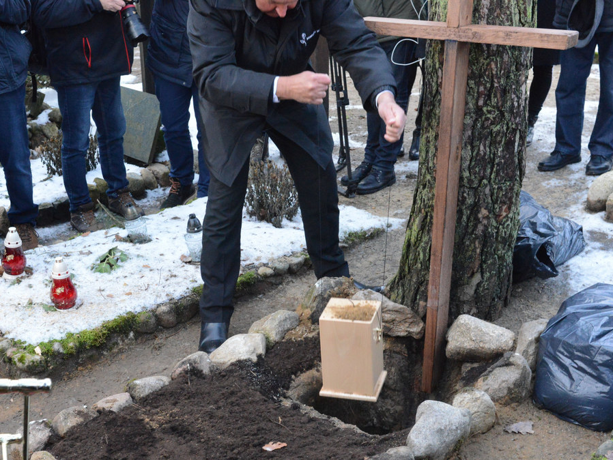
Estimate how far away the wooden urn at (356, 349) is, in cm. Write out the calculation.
Edge pixels: (352, 299), (352, 399)
True span ≈ 35.1 cm
Span in the image = 399 − 299 = 100 px
Focal length ≈ 690 px
Distance from the camera = focal length × true span / span in the image = 690 × 35.1 / 100 = 242.2 cm
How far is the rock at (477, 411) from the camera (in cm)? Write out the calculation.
Edge pixels: (464, 389), (488, 430)
True span ≈ 18.4 cm
Span in the image = √((488 − 464)² + (430 − 389)²) = 48 px
Distance from the camera = focal length × true span / span in the image = 690 × 18.4 / 48 = 264.5 cm
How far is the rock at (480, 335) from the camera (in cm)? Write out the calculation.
Edge pixels: (446, 337), (515, 338)
True span ≈ 29.9 cm
Span in the image = √((515 − 446)² + (338 − 337)²) = 69 px
Distance from the camera = focal length × true span / span in the image = 690 × 29.9 / 69 = 299.0 cm
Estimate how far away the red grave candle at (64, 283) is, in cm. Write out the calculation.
Edge pixels: (61, 256), (60, 309)
True span ≈ 27.9 cm
Span in the image = √((61 − 60)² + (309 − 256)²) = 53 px
Distance from the camera = focal length × true span / span in the image = 690 × 27.9 / 53 = 363.2 cm
